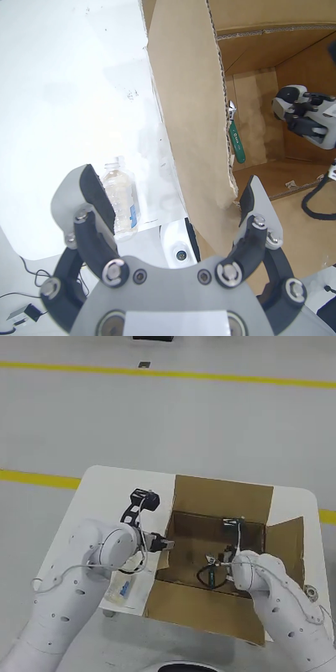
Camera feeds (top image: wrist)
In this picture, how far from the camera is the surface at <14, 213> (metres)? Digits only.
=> 0.350
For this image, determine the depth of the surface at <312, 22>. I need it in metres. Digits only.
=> 0.182
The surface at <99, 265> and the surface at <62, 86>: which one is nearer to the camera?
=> surface at <99, 265>
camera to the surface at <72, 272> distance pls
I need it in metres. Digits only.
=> 0.075
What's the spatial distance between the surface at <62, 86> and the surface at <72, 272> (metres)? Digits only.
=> 0.377
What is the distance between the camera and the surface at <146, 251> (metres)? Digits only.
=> 1.007
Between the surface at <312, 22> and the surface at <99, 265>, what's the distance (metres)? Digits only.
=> 0.363
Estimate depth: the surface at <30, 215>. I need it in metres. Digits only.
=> 0.354
